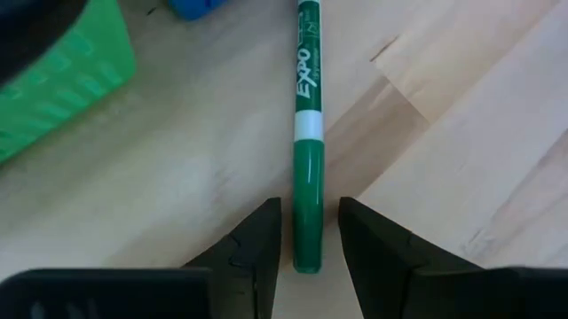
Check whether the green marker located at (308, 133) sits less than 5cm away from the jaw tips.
yes
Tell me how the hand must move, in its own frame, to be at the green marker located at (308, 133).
left: 0.2cm, up: 2.9cm and forward: 0.6cm
